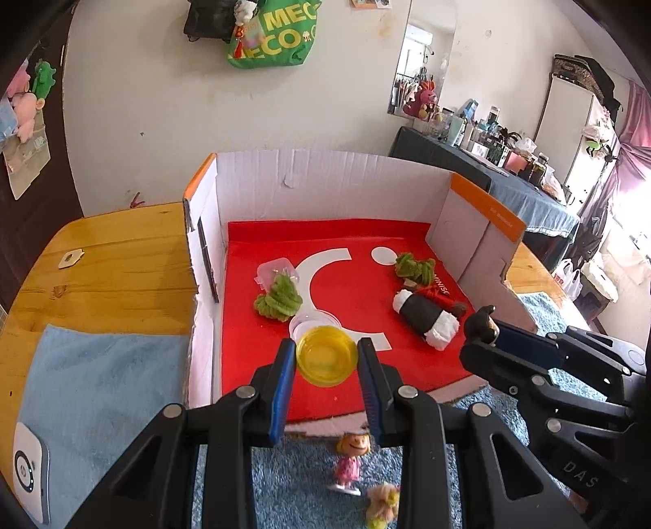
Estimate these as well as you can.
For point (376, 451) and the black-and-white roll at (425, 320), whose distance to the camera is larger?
Of point (376, 451) and the black-and-white roll at (425, 320), the one farther from the camera is the black-and-white roll at (425, 320).

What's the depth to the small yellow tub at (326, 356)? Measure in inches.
From the lens, the small yellow tub at (326, 356) is about 4.6 in away.

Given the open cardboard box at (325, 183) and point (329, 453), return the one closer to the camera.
Comparing the open cardboard box at (325, 183) and point (329, 453), the smaller distance from the camera belongs to point (329, 453).

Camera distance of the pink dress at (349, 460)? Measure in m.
The depth of the pink dress at (349, 460) is 0.127 m.

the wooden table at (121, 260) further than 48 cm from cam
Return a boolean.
False

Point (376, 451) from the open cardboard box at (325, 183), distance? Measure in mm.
In the real scene, point (376, 451) and the open cardboard box at (325, 183) are separated by 251 mm, point to point.

